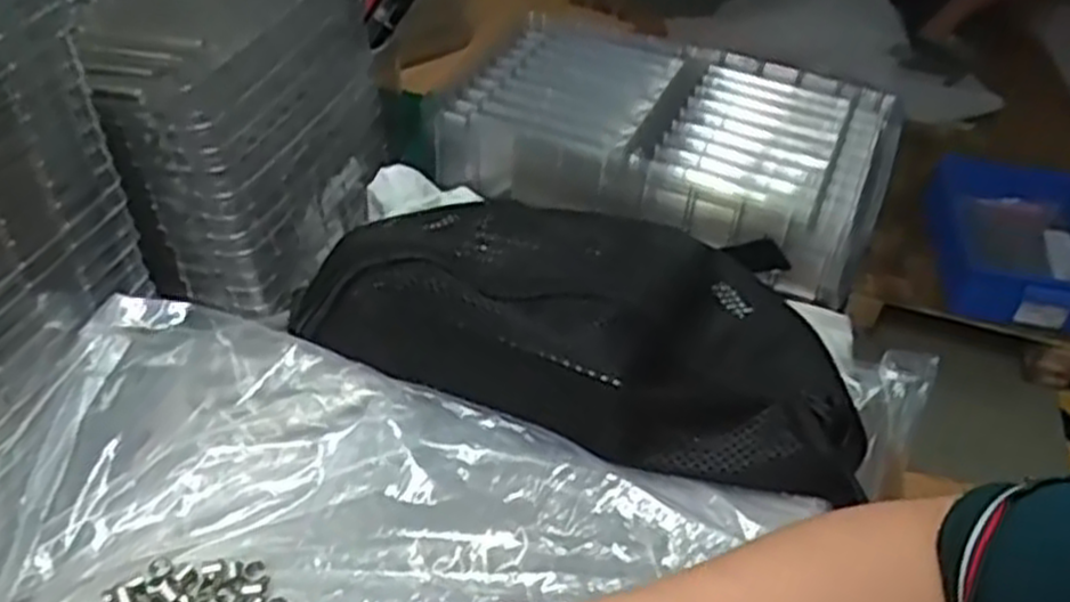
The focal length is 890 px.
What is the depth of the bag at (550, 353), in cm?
48.1
